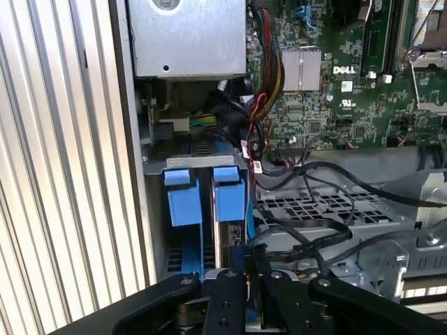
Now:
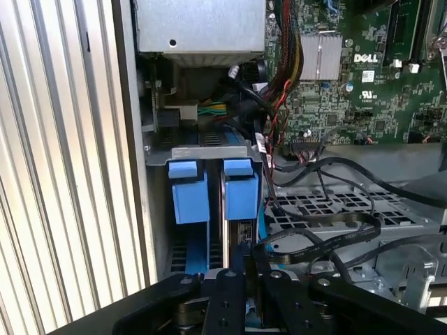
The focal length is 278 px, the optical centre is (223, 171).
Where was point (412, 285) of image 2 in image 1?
[388, 277]
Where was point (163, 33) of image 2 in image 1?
[157, 60]
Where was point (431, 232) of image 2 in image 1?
[407, 228]
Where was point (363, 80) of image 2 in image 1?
[342, 90]
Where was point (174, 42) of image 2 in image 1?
[167, 68]
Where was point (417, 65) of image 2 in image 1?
[390, 76]
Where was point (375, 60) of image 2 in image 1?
[352, 71]
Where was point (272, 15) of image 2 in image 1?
[256, 33]
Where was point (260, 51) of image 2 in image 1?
[242, 74]
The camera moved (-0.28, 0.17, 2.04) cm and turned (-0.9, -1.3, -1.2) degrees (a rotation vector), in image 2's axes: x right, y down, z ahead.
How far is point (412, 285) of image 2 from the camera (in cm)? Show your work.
Match in image 1: (388, 277)
Lens distortion: small
With the camera's turn undone = (388, 277) rotated by (0.9, 1.3, 1.2) degrees = (393, 277)
Shift in x = 393 - 412 = -19 px
Pixels from centre = 393 - 223 = 170 px
Depth = (focal length × move right - pixels from centre × move ahead) / shift = (278 × (-0.28) - 170 × 2.04) / (-19) = (-77.84 - 346.8) / (-19) = -424.64 / (-19) = 22.3 cm
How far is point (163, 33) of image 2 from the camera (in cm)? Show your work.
Match in image 1: (157, 60)
Lens distortion: small
With the camera's turn undone = (157, 60) rotated by (0.9, 1.3, 1.2) degrees = (166, 54)
Shift in y = 54 - 33 = 21 px
Pixels from centre = 54 - 171 = -117 px
Depth = (focal length × move down - pixels from centre × move ahead) / shift = (278 × 0.17 - (-117) × 2.04) / 21 = (47.26 - (-238.68)) / 21 = 285.94 / 21 = 13.6 cm
